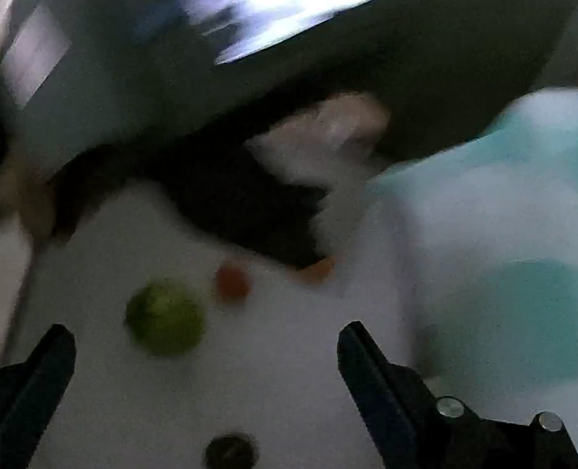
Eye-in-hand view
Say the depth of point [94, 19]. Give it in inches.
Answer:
Roughly 3.2 inches
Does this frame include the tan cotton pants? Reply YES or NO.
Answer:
NO
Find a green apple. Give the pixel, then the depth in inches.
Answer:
[166, 319], 12.0 inches
